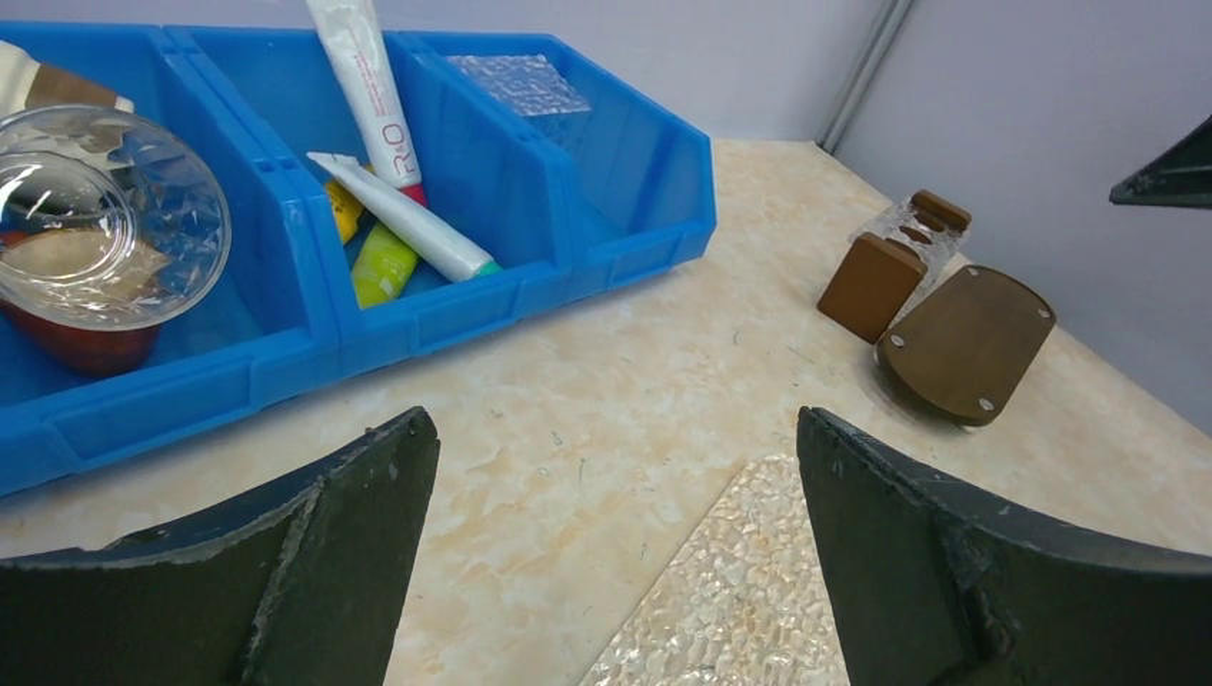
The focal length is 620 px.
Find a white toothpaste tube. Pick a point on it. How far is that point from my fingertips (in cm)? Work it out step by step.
Where the fingertips would meet: pixel (616, 423), depth ≈ 14.9 cm
White toothpaste tube: pixel (393, 156), depth ≈ 44.7 cm
Forward = object depth − fingertip depth = 44.7 − 14.9 = 29.8 cm
Right of the fingertips ≈ -16.2 cm
Down from the fingertips ≈ -15.5 cm
Straight-line distance = √(forward² + right² + down²) = √(29.8² + (-16.2)² + (-15.5)²) = 37.3 cm
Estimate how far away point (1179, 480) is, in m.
0.505
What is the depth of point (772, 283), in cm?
56.2
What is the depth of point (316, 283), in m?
0.288
